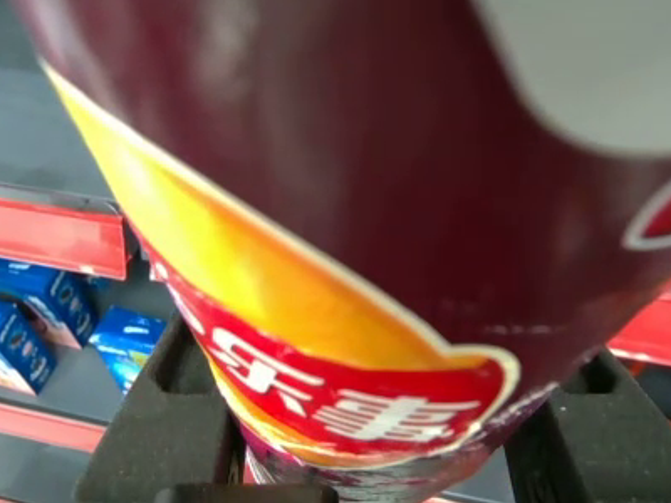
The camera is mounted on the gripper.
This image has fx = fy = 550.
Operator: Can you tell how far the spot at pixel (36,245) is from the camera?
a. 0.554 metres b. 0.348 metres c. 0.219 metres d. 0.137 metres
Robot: b. 0.348 metres
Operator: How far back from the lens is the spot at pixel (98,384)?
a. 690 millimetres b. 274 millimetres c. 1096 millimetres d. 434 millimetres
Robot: a. 690 millimetres
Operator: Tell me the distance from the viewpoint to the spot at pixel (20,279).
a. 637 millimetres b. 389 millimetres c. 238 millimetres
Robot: a. 637 millimetres
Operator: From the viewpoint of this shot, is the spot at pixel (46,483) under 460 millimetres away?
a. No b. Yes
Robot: a. No
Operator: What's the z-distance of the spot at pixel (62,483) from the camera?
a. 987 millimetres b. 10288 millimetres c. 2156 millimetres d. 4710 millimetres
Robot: a. 987 millimetres
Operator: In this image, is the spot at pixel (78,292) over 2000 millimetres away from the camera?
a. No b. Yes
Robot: a. No
